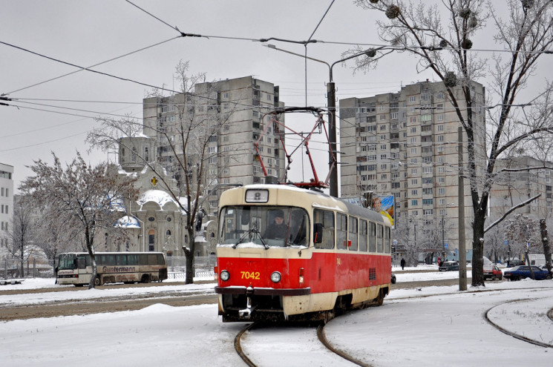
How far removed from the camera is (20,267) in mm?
66875

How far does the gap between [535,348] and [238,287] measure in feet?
18.7

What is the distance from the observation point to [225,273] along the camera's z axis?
14.1 metres

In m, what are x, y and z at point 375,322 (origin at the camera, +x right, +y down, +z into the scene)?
(2.22, 3.11, 15.43)

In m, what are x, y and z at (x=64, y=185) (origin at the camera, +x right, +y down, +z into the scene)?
(-11.79, 0.12, 38.59)

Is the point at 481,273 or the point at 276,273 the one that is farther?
the point at 481,273

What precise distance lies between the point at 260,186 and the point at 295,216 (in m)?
0.97

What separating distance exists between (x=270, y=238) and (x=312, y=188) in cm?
268

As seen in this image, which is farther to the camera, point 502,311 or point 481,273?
point 481,273

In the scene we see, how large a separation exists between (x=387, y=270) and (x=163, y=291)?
17004mm

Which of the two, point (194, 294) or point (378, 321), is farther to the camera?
point (194, 294)

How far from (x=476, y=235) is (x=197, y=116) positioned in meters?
17.6

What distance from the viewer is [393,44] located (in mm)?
30438

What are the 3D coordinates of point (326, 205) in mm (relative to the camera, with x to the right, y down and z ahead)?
(1100, 476, 15320)

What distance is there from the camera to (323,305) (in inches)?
596

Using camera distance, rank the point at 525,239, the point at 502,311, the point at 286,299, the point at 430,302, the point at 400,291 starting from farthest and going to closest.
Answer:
the point at 525,239
the point at 400,291
the point at 430,302
the point at 502,311
the point at 286,299

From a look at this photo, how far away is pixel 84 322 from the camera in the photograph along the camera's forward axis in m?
17.1

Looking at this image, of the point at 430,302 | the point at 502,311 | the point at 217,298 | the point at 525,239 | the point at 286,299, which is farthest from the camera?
the point at 525,239

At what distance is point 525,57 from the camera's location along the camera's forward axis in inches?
1187

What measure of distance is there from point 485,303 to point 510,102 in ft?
41.3

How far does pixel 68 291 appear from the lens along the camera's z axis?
3931 centimetres

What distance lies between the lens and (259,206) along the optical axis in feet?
46.7

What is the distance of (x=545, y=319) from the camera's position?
1566cm
